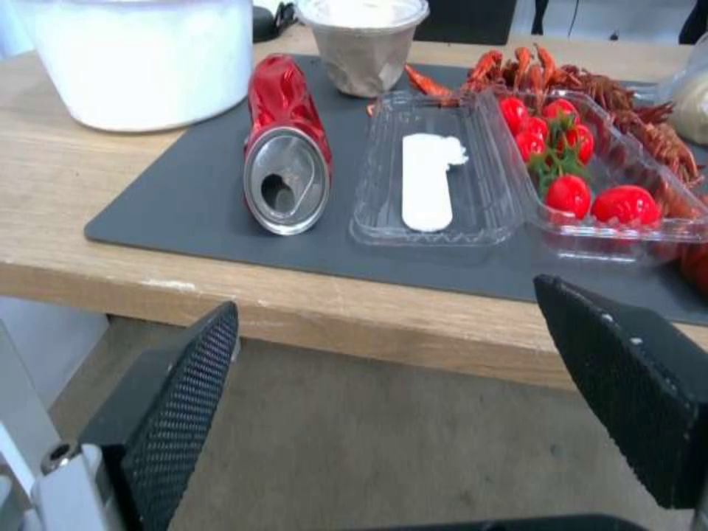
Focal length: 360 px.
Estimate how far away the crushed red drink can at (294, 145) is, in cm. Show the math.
True span ≈ 5.1 cm
Opposite edges: (246, 143), (329, 147)
Apparent span = √((329 - 246)² + (147 - 143)²) = 83 px
Distance = focal length · true span / apparent span = 360 · 5.1 / 83 = 22.1 cm
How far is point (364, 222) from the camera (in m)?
0.240
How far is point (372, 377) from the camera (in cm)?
111.2
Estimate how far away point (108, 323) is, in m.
1.232
